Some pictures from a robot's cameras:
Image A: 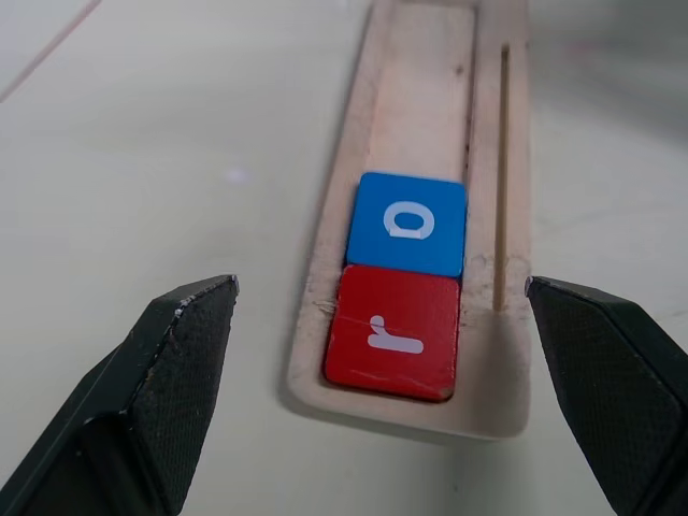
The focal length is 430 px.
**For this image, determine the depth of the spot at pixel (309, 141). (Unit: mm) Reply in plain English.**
Estimated at 135 millimeters.

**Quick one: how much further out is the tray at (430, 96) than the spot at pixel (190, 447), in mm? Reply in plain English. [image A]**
By about 72 millimeters.

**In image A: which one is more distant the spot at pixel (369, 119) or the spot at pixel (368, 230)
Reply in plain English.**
It's the spot at pixel (369, 119).

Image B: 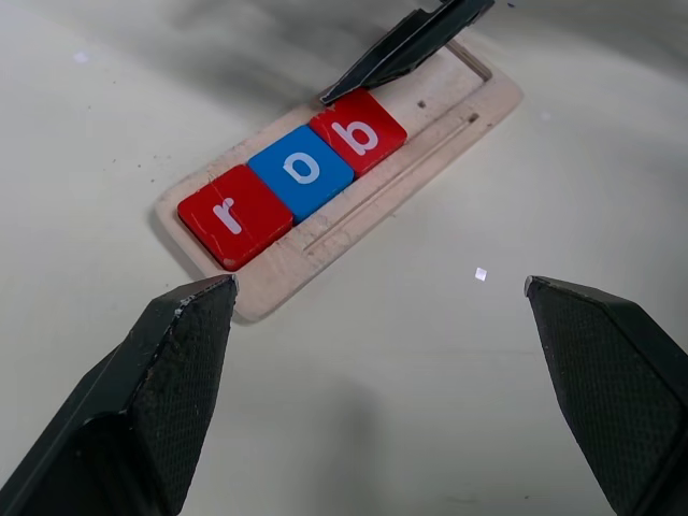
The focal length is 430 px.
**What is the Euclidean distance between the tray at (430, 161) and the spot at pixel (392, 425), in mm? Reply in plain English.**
108 millimeters

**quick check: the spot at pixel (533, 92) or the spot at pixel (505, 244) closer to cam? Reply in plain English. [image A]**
The spot at pixel (505, 244) sits closer.

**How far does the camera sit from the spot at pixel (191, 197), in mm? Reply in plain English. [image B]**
I'd estimate 154 millimeters.

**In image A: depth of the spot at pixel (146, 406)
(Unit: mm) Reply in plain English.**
Approximately 60 millimeters.

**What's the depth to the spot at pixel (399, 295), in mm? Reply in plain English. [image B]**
It's about 161 millimeters away.

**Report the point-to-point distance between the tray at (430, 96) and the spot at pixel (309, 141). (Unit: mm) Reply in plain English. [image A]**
About 46 millimeters, straight-line.

